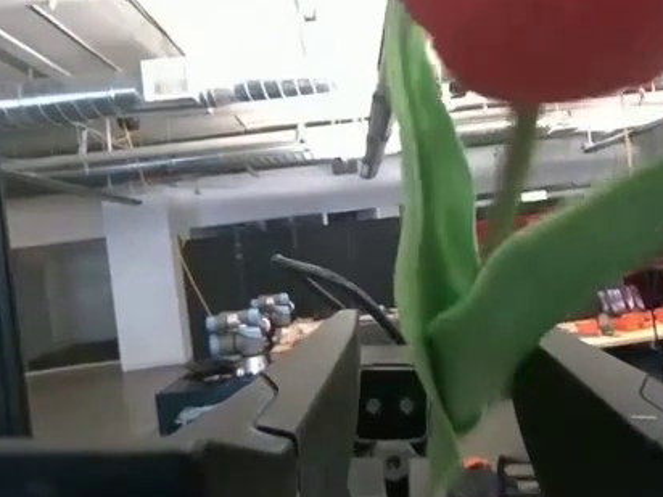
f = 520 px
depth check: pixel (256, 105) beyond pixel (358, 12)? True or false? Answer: true
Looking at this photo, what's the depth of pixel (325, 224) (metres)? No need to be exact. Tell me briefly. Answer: It's 4.9 m away.
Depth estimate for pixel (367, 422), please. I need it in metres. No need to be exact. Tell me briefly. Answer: About 0.3 m from the camera.
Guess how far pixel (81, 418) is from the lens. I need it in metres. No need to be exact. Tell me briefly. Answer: 4.5 m from the camera.
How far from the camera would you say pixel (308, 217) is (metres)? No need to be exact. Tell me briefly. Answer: 4.9 m or so.
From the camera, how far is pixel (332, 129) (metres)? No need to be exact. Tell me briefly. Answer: I'd say 4.9 m.
